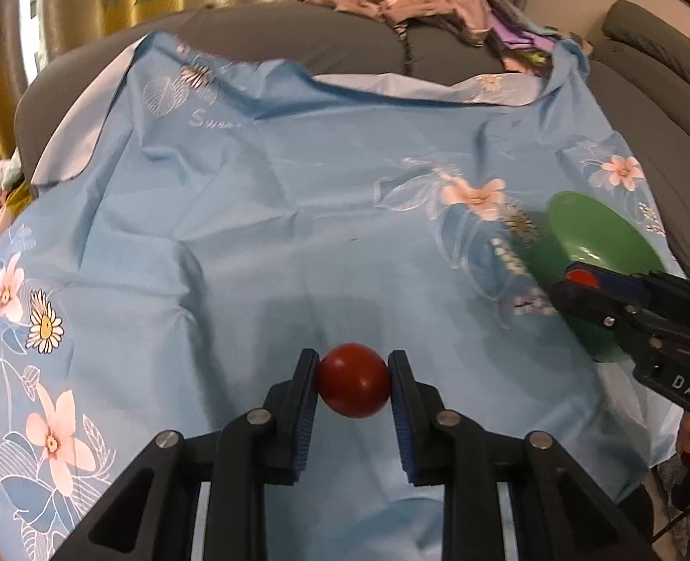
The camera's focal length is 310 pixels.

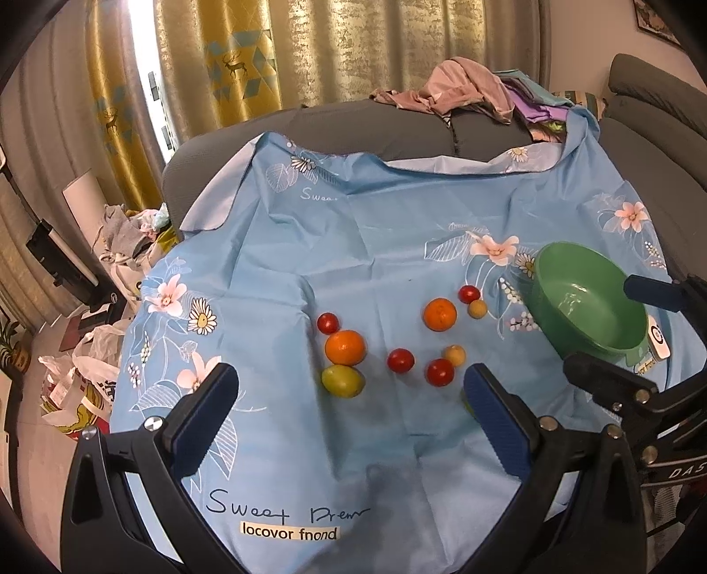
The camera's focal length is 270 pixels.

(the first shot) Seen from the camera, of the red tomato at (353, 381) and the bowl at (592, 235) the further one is the bowl.
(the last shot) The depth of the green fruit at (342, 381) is 27 centimeters.
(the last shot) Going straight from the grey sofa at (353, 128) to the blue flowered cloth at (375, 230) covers 28 centimeters.
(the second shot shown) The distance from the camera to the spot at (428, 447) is 22 centimeters.
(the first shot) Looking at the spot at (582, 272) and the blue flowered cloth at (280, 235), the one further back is the blue flowered cloth at (280, 235).
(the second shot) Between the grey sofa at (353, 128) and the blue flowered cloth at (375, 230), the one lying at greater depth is the grey sofa.
